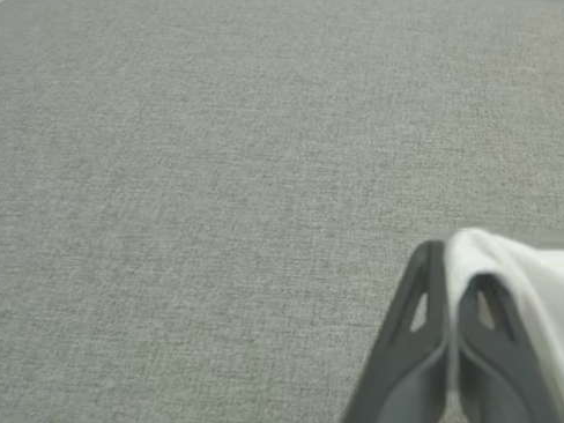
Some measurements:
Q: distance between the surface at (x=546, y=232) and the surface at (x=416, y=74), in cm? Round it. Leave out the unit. 13
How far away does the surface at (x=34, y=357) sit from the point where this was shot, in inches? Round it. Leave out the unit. 8
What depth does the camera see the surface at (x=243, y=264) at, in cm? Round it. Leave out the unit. 23
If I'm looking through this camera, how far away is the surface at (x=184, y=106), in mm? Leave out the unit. 300
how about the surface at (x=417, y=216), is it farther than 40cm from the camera no
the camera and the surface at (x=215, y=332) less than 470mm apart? yes
